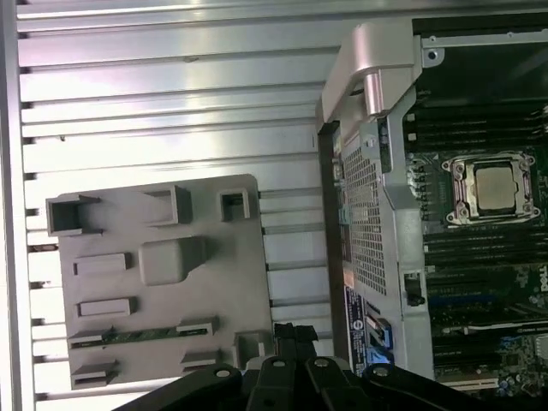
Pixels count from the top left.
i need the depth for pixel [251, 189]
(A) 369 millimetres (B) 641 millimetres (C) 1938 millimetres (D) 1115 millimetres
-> A
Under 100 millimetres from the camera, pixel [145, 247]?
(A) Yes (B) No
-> B
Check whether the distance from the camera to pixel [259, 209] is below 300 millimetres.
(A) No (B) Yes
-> A
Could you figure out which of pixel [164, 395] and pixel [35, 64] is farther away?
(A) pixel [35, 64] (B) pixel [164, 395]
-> A
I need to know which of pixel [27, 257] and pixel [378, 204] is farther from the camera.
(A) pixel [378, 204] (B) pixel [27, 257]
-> B
